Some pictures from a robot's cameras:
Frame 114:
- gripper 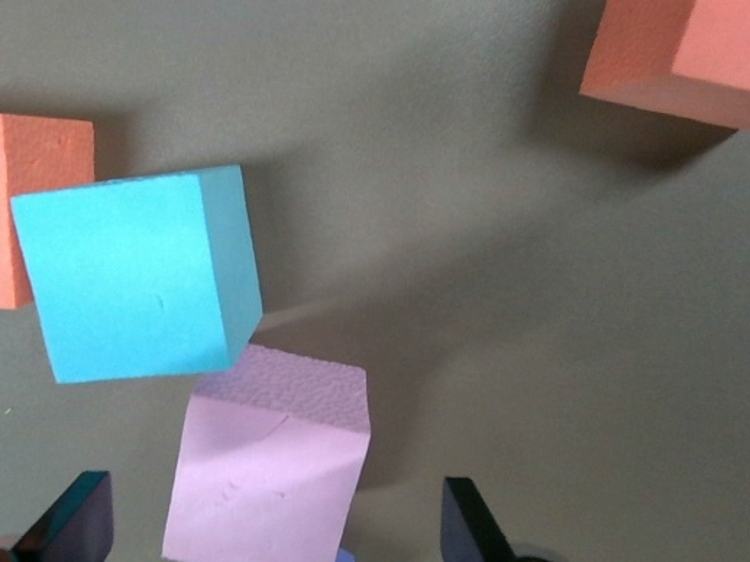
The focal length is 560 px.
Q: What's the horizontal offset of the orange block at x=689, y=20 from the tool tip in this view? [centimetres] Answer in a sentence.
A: Lining my fingers up with the orange block at x=689, y=20 takes a sideways move of 10.9 cm right.
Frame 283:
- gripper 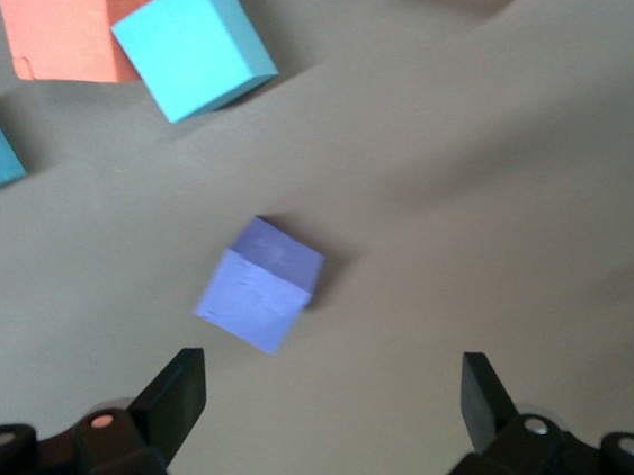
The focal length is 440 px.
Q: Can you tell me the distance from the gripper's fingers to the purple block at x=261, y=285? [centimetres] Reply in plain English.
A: Distance from the fingertips to the purple block at x=261, y=285: 13.9 cm.
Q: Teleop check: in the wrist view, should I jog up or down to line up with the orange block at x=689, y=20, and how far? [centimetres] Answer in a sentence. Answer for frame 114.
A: In the wrist view, the vertical jog that puts the tool tip in line with the orange block at x=689, y=20 is 13.5 cm up.
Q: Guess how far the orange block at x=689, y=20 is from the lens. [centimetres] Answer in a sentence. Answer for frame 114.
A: The camera sees the orange block at x=689, y=20 at a depth of 14.6 cm.
